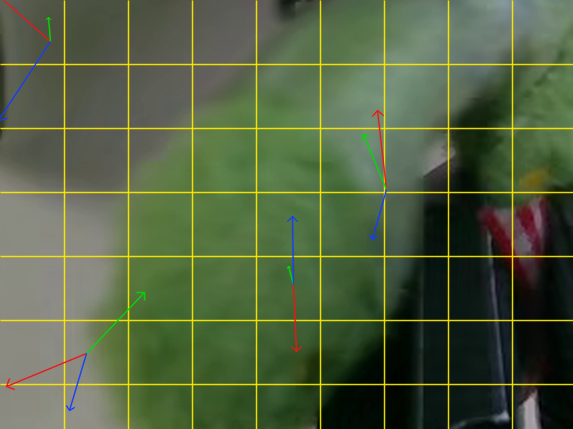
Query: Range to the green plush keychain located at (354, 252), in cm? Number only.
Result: 6.1
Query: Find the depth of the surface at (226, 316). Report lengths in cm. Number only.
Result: 5.9
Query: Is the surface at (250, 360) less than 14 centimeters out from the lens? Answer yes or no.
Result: yes
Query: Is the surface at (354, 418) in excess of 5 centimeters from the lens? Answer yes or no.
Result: yes
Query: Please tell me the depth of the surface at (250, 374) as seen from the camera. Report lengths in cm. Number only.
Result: 6.0
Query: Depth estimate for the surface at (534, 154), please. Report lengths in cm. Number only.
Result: 7.3
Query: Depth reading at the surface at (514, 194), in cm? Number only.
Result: 7.3
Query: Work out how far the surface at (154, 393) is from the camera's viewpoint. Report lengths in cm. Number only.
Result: 6.1
